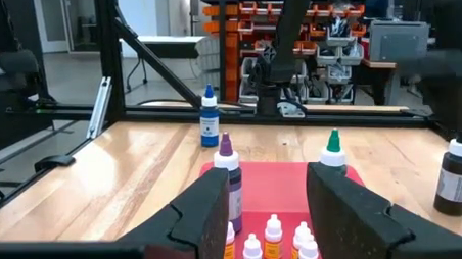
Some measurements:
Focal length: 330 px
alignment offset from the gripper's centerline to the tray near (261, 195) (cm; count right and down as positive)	2.0, 18.7
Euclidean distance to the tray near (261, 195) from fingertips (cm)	32.6
